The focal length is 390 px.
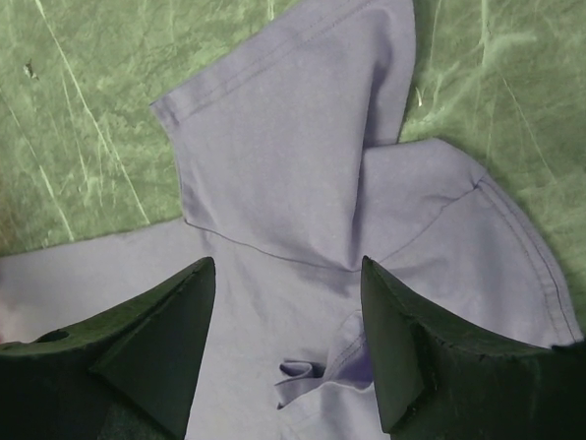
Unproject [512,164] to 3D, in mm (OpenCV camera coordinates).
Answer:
(110, -28, 190)

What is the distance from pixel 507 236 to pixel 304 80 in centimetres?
14.2

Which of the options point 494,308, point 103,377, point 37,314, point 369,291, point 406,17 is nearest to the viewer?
point 103,377

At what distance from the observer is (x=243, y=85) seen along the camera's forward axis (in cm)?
24.5

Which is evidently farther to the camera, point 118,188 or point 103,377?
point 118,188

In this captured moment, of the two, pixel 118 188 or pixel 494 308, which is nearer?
pixel 494 308

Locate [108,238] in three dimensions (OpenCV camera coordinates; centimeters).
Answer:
(-16.7, 1.7, 35.2)

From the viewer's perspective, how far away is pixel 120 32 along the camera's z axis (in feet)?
0.92

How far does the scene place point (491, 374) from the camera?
0.149ft

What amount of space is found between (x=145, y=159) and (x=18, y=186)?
189 mm

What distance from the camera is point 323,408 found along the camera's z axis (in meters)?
0.25

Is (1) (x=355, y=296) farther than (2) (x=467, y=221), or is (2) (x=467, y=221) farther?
(1) (x=355, y=296)

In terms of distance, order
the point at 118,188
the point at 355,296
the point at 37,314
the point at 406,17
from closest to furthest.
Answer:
the point at 406,17 < the point at 355,296 < the point at 118,188 < the point at 37,314

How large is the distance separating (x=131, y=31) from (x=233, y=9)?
8.9cm

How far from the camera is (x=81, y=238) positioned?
1.218 feet

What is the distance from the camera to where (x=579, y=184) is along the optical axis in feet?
0.59

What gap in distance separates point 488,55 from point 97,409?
205mm

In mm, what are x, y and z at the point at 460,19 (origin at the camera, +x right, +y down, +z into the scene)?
(81, -97, 183)

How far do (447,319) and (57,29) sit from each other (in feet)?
1.18

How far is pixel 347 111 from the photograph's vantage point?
0.22 meters

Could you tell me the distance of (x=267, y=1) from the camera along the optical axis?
0.735ft

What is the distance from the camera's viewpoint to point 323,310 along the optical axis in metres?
0.27

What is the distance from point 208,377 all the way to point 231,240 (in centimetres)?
13.8
